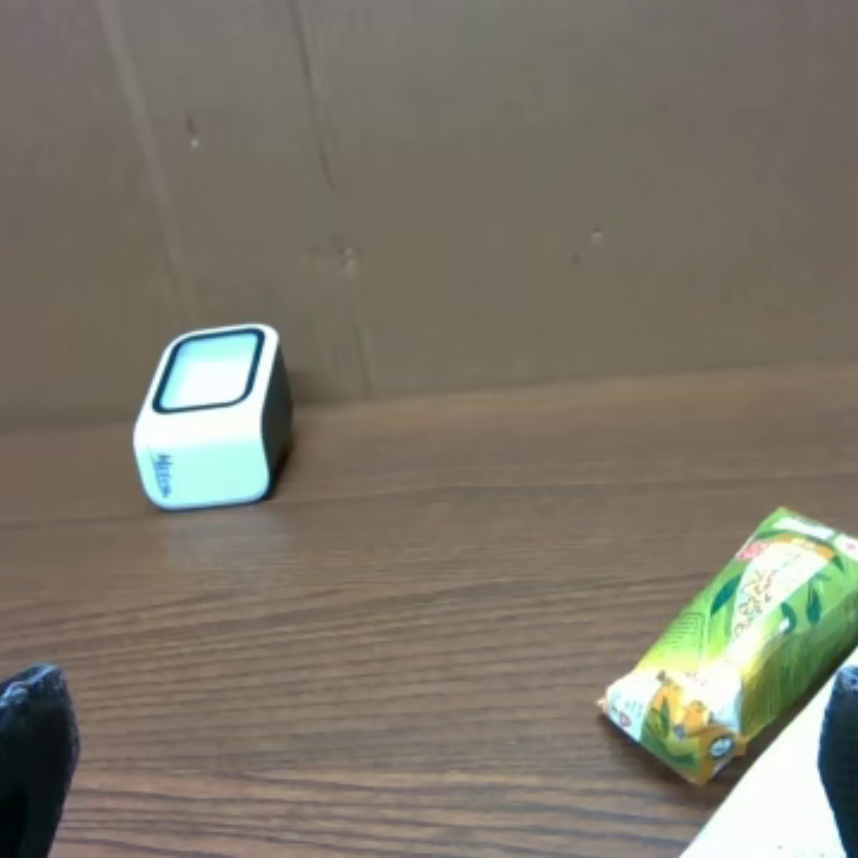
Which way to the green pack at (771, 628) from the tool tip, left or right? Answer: right
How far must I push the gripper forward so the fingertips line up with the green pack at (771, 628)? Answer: about 15.8 centimeters
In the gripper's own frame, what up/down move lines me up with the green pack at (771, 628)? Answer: 11.6 centimeters down
